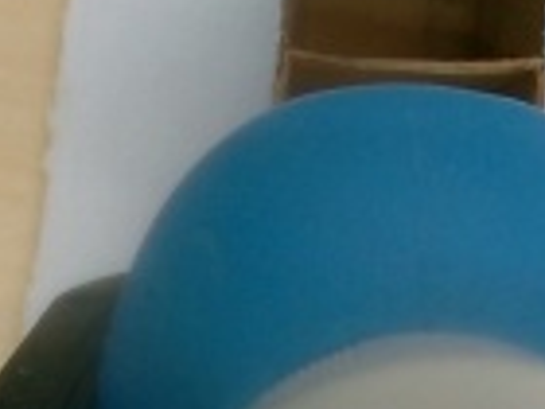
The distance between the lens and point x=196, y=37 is 49.8 cm.
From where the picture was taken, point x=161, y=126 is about 49.7 cm away.
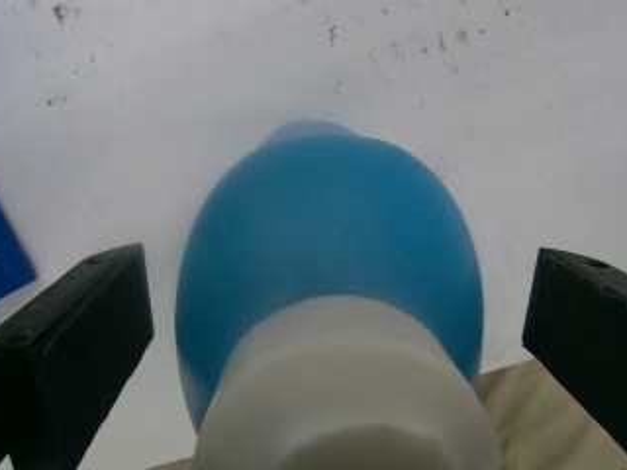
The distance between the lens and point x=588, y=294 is 8.1 cm.
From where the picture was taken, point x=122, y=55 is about 20.7 cm away.
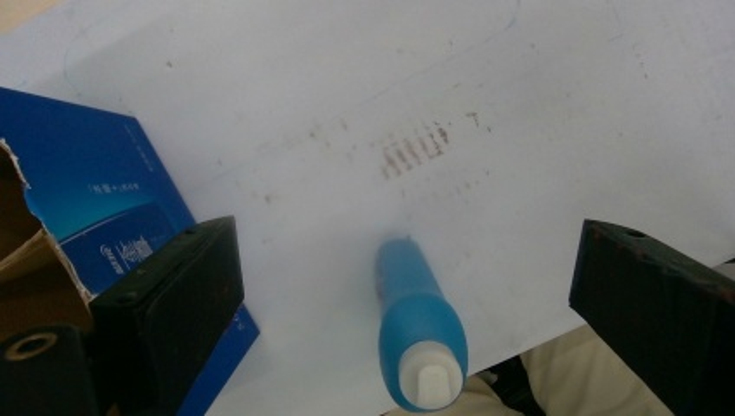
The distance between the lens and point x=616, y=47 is 35.3 cm.
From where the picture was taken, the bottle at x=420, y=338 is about 20.1 cm away.
